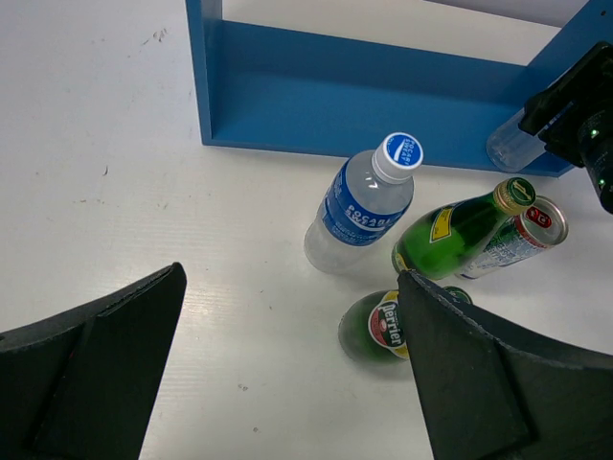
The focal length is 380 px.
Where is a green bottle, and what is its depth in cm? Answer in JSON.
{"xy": [371, 335], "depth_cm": 31.5}
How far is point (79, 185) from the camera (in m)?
0.409
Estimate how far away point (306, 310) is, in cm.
40.9
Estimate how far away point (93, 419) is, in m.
0.089
